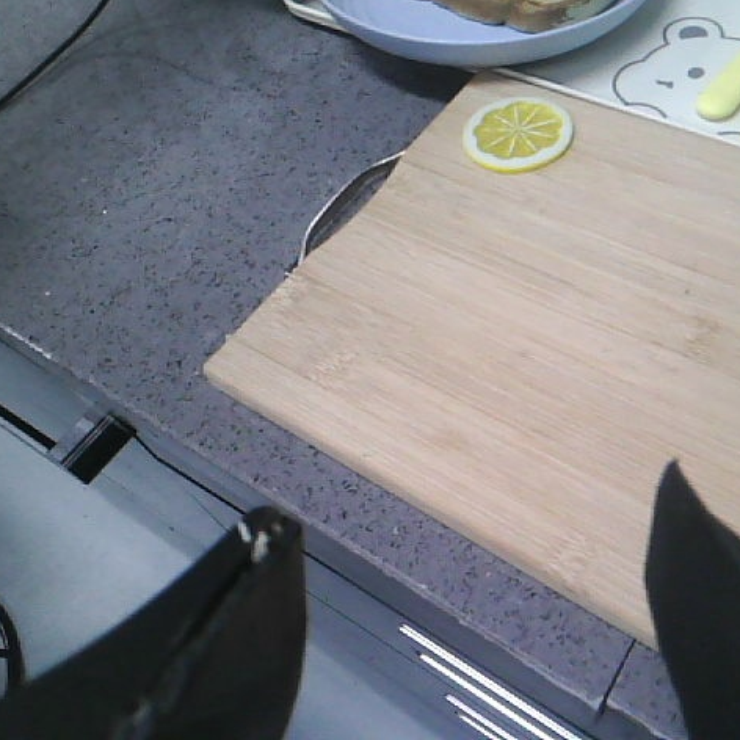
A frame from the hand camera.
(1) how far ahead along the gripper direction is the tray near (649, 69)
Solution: Along where the gripper points, the separation between its tips and the tray near (649, 69) is 386 mm.
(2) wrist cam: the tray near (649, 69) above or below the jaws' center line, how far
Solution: In the eye-in-hand camera, the up/down gap between the gripper's aim and the tray near (649, 69) is 63 mm up.
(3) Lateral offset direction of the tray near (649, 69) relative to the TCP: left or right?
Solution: To center on the tray near (649, 69), the arm must translate right.
